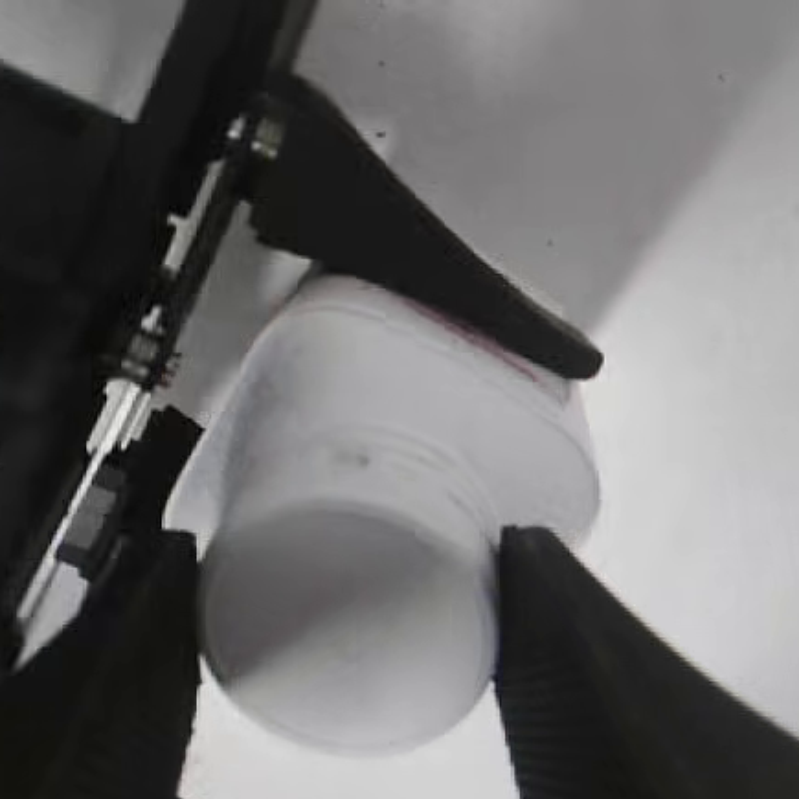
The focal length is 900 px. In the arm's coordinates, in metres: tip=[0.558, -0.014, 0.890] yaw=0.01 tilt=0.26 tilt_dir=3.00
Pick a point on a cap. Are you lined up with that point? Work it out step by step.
Cap: at (348, 614)
Going straight down, the gripper lands at: (352, 596)
Error right in the image ≈ 0.002 m
Error up in the image ≈ 0.005 m, ignoring height (the point only appears below the landing spot because of the viewpoint)
Image right, in the arm's axes = (cos(yaw), sin(yaw)) = (cos(0.01), sin(0.01)) = (1.000, 0.010)
Image up, in the arm's axes = (-sin(yaw), cos(yaw)) = (-0.010, 1.000)
Move = error right · image right + error up · image up = 0.002 · (1.000, 0.010) + 0.005 · (-0.010, 1.000) = (0.002, 0.005) m
Target = tip + move = (0.558, -0.014) + (0.002, 0.005) = (0.560, -0.009) m
Length of the move = √(0.002² + 0.005²) = 0.005 m
Lined up (within 0.02 m)? 0.005 < 0.02, so yes
